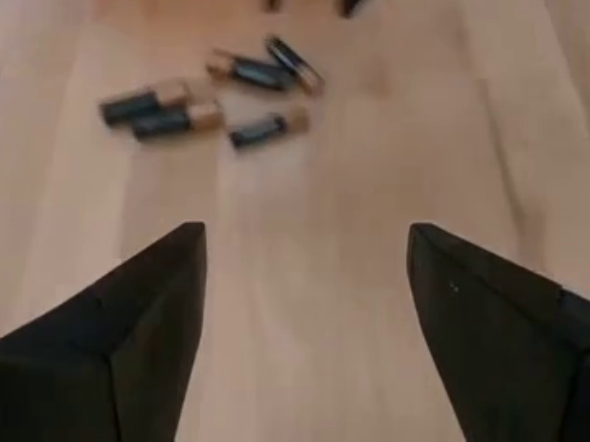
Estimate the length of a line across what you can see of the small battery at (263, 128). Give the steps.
Real size ≈ 4.4 cm
Edge pixels: (229, 138), (307, 116)
Size in pixels = sqrt((307 - 229)^2 + (138 - 116)^2) = 81 px
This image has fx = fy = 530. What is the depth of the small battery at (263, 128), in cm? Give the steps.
Depth = focal length * real size / size in pixels = 530 * 4.4 / 81 = 28.8 cm
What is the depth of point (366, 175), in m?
0.270
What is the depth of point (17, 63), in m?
0.340
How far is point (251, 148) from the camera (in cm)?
28.6
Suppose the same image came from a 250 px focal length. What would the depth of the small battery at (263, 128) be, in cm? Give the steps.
Depth = focal length * real size / size in pixels = 250 * 4.4 / 81 = 13.6 cm
